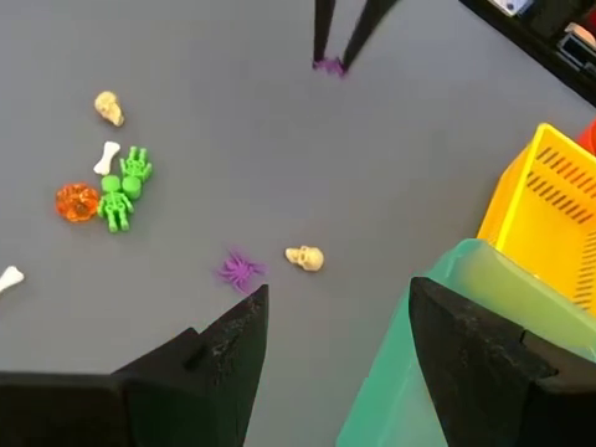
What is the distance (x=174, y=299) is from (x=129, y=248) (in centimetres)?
4.2

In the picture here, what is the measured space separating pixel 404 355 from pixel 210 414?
21.8 centimetres

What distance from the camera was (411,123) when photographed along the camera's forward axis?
362 millimetres

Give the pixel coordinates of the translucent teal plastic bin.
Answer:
(399,391)

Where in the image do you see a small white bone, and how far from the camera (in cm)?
(106, 158), 25.6 cm

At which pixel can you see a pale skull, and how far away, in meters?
(111, 111), 0.266 meters

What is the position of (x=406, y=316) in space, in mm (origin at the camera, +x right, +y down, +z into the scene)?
(74, 63, 273)

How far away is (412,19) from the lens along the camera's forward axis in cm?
43.5

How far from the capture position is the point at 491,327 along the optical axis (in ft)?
0.24

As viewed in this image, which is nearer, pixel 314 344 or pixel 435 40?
pixel 314 344

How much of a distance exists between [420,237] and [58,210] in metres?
0.25

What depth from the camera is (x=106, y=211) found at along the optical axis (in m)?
0.24

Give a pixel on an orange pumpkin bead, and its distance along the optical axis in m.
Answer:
(75, 200), 0.235 m

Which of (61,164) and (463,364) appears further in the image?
(61,164)

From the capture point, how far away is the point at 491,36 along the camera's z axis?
46.5cm

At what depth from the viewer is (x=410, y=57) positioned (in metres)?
0.40

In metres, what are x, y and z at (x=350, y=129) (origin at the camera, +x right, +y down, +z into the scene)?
(0.044, -0.078, 0.336)

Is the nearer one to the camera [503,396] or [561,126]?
[503,396]

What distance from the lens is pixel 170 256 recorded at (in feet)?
0.81

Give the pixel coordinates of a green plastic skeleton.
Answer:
(132, 188)

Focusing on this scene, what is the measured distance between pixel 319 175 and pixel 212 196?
0.08 meters

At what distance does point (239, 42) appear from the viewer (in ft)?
1.12
